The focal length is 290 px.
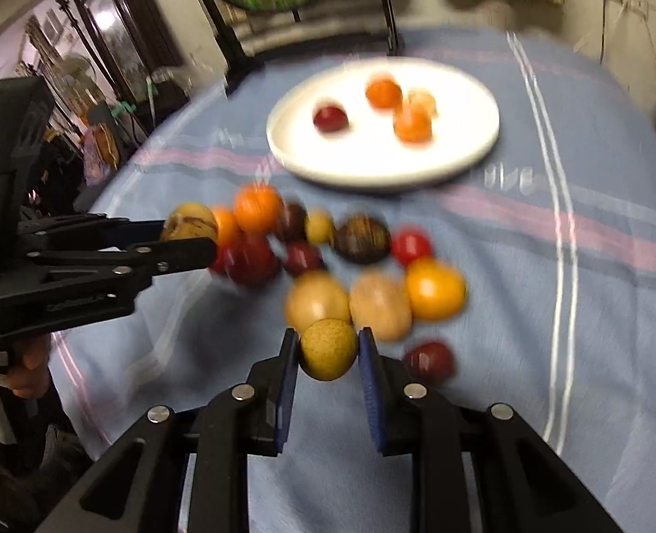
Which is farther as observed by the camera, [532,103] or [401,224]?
[532,103]

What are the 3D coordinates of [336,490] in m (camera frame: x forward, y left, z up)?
(0.139, -0.005, -0.138)

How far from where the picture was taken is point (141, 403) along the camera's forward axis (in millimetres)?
199

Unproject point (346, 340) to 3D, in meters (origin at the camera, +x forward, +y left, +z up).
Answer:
(0.111, -0.007, -0.029)

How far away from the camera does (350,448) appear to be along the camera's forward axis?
0.499 feet

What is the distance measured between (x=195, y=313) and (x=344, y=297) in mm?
141

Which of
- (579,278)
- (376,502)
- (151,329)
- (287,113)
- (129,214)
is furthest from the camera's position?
(129,214)

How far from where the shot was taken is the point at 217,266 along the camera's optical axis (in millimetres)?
236

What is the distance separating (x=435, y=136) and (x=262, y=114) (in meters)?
0.266

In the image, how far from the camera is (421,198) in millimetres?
231

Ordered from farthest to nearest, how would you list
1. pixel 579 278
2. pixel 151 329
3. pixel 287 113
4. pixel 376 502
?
1. pixel 287 113
2. pixel 151 329
3. pixel 579 278
4. pixel 376 502

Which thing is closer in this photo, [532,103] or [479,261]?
[479,261]

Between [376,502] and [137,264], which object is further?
[376,502]

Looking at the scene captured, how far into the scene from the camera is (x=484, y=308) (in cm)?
17.1

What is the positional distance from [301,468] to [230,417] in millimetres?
124

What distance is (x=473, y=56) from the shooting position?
0.332m

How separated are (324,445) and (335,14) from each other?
1.311 meters

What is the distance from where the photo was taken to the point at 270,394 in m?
0.079

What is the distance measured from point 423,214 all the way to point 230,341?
0.183 meters

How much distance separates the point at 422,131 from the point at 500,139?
3.44 inches

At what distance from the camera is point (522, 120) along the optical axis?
242 mm

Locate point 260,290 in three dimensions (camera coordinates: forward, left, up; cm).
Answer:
(23.3, 5.6, -2.0)

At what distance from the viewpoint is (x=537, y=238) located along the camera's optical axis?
0.593ft
